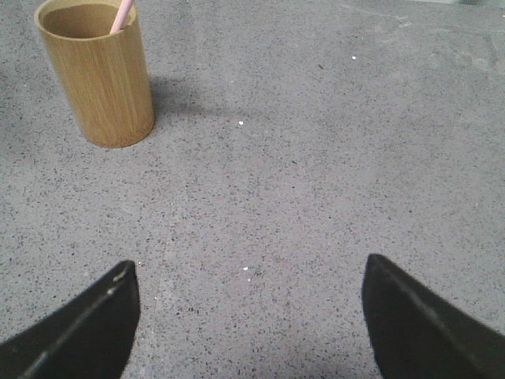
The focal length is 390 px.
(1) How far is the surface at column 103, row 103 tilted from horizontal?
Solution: 86°.
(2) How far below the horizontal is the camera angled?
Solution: 54°.
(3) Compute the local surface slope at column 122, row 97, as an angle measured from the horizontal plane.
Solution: 86°.
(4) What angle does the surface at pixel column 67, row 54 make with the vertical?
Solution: 1°.
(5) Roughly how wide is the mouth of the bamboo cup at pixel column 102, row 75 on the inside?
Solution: 7.0 centimeters.
